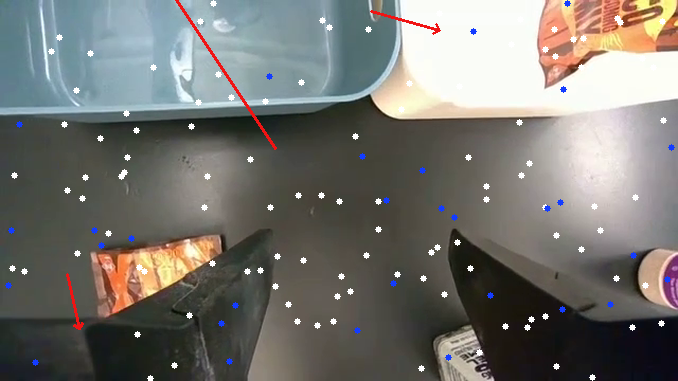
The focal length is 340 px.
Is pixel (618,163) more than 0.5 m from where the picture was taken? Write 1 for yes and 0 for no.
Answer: 0
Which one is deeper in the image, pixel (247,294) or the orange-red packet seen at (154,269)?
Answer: The orange-red packet seen at (154,269)
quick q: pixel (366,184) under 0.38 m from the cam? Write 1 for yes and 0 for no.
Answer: 1
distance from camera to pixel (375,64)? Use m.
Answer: Roughly 0.182 m
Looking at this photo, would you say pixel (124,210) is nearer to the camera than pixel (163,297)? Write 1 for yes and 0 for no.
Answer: 0
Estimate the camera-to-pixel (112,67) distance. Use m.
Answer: Roughly 0.211 m
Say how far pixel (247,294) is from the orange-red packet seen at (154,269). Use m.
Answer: Roughly 0.147 m
